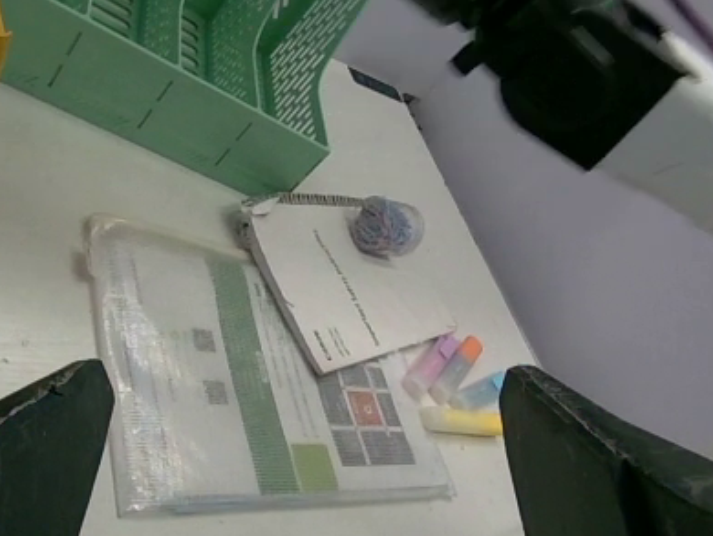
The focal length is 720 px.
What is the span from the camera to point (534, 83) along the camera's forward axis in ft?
0.955

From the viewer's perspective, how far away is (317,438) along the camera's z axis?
0.576 metres

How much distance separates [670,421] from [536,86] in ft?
2.320

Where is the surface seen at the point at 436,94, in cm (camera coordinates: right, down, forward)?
(12.7, -27.9, 117.3)

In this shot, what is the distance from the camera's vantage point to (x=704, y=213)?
33.1 cm

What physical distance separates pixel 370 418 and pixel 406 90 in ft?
2.207

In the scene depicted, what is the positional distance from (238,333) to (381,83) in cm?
62.9

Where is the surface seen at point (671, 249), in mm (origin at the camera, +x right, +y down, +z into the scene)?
(388, -22, 898)

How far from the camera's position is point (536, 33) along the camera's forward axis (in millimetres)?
281

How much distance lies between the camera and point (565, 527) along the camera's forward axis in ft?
0.355

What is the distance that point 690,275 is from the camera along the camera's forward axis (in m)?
0.879

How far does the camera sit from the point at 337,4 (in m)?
0.767

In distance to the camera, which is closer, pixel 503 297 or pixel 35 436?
pixel 35 436

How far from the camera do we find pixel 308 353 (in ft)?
2.030

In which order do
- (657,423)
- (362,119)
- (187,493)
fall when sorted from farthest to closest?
(362,119) → (657,423) → (187,493)

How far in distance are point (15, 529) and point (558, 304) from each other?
3.085ft

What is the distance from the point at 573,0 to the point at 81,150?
43.7cm

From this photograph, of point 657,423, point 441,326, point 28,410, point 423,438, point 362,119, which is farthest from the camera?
point 362,119

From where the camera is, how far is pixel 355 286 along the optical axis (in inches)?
28.30

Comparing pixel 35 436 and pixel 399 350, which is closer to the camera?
pixel 35 436

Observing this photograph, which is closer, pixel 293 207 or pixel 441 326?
pixel 293 207

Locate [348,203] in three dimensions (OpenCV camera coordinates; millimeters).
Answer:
(-10, -70, 799)

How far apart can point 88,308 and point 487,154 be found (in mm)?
731
